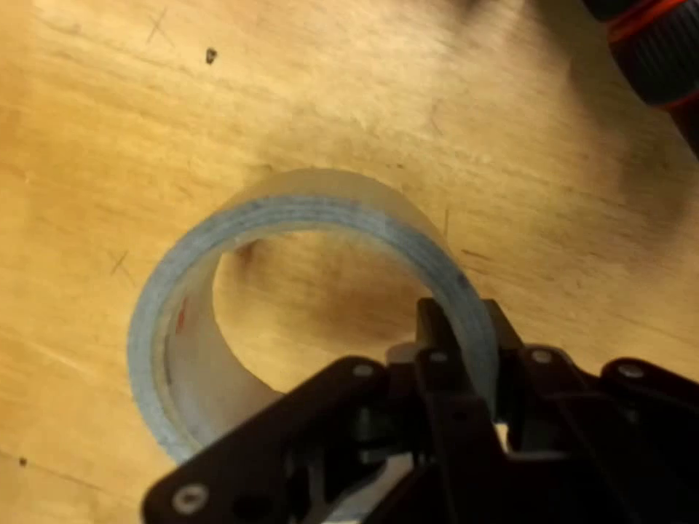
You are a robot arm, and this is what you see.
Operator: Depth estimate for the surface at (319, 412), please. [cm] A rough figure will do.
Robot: Close to 10 cm.
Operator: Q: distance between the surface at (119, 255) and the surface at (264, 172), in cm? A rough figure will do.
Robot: About 8 cm.
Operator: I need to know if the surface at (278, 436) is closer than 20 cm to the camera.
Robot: Yep
